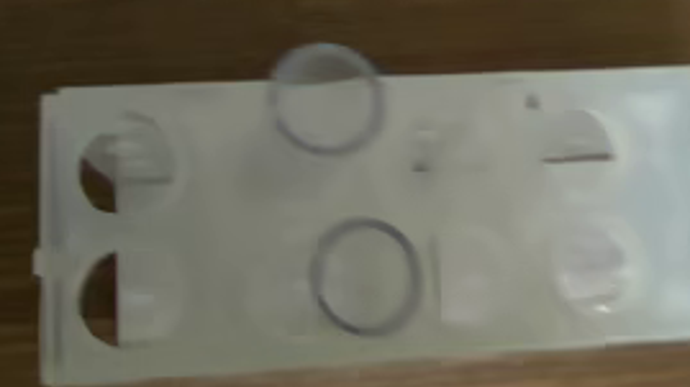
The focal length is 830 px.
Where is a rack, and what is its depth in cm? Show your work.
Location: (488, 234)
Opposite edges: (496, 75), (517, 348)
Size in pixels = sqrt((517 - 496)^2 + (348 - 75)^2) = 274 px
Actual size ≈ 5.2 cm
Depth = focal length * actual size / size in pixels = 830 * 5.2 / 274 = 15.8 cm
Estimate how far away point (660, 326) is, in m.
0.157
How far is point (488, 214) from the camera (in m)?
0.161
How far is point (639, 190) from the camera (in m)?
0.164
